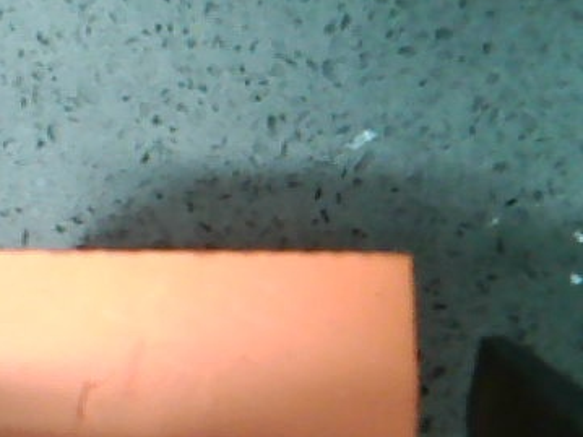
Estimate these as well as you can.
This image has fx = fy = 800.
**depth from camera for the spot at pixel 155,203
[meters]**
Its depth is about 0.156 meters.

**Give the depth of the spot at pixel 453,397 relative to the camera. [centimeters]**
I'd estimate 15.4 centimeters.

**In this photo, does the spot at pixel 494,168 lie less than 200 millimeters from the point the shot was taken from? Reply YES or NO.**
YES.

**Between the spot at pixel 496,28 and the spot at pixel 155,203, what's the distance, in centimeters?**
Close to 7.4 centimeters.

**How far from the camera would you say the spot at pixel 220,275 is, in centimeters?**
Roughly 9.6 centimeters from the viewpoint.

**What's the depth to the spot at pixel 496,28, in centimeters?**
15.7 centimeters, roughly.

